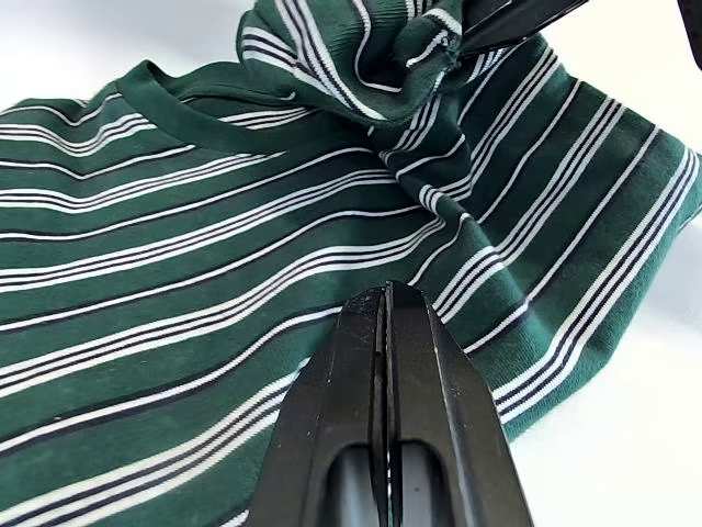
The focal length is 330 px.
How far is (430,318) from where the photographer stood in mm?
73

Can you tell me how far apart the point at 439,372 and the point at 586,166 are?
115 mm

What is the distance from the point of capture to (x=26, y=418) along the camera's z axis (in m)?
0.102

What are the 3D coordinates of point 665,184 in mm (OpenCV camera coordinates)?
(107, -34, 116)

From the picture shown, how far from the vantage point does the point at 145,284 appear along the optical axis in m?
0.126

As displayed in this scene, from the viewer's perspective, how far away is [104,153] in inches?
6.75

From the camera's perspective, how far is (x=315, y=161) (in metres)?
0.159

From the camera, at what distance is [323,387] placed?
0.061m

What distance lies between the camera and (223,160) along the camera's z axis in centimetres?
15.5

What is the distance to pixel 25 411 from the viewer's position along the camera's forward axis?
0.103m

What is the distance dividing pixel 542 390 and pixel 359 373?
6.5 centimetres

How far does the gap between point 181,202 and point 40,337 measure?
70 millimetres

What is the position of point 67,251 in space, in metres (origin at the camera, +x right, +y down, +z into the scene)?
(-0.119, -0.012, 0.134)

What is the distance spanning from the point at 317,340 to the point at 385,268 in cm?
3.6

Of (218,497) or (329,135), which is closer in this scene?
(218,497)

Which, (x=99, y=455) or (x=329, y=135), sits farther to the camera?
(x=329, y=135)

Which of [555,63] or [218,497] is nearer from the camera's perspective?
[218,497]

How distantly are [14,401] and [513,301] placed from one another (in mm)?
161

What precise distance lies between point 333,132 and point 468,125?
0.211 ft

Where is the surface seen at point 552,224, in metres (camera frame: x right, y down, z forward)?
(0.071, -0.021, 0.124)

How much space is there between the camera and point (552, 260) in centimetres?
11.8
